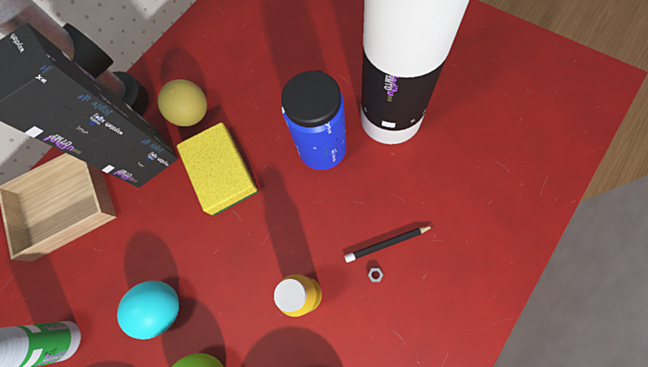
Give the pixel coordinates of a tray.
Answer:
(53, 206)

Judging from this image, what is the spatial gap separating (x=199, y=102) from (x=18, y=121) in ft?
0.67

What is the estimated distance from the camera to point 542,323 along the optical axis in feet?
2.14

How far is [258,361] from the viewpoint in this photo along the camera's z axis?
39.8cm

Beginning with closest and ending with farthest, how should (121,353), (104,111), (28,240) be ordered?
(104,111) → (121,353) → (28,240)

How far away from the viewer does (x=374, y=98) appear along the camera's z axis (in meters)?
0.38

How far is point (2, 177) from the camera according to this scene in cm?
65.1

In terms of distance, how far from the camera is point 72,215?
477 millimetres

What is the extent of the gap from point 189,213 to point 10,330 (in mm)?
217

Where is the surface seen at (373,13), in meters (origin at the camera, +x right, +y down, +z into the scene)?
(0.042, -0.144, 0.278)

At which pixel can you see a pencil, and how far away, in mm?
(386, 243), 420 mm

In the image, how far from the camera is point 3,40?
0.30m

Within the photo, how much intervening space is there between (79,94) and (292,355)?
36.5 cm

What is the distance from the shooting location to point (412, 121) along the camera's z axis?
416 mm

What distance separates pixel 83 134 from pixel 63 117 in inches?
1.28

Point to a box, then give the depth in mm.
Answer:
(75, 110), 332 mm

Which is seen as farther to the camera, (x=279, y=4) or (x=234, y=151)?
(x=279, y=4)

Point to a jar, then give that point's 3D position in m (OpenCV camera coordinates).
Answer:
(315, 118), at (-0.008, -0.066, 0.338)

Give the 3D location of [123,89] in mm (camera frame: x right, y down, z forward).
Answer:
(-302, -141, 495)

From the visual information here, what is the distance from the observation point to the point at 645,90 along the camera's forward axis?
4.416ft

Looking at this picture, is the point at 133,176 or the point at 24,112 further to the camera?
the point at 133,176
